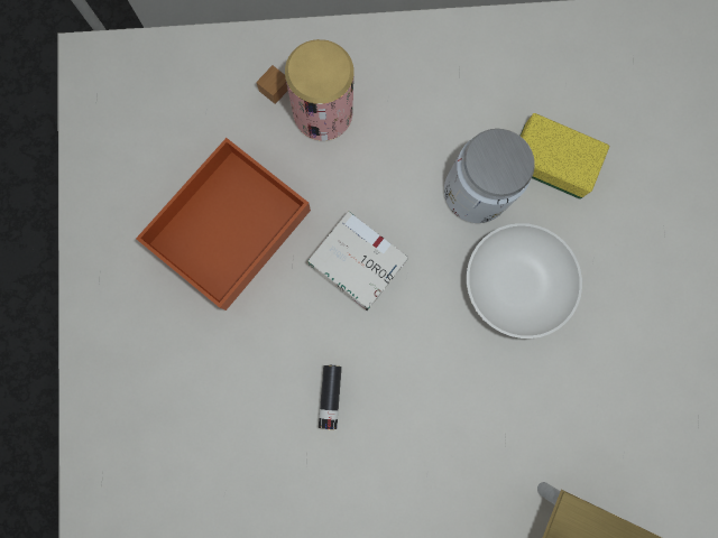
Give me the depth of the battery seen at <330, 397>. Give it in centimetres. -> 63.3 cm
Distance, point <139, 204> to the block seen at <273, 84> (centimetres)? -> 21.8 cm
Depth reading at the tray seen at <224, 223> (centimetres)? -> 68.1 cm
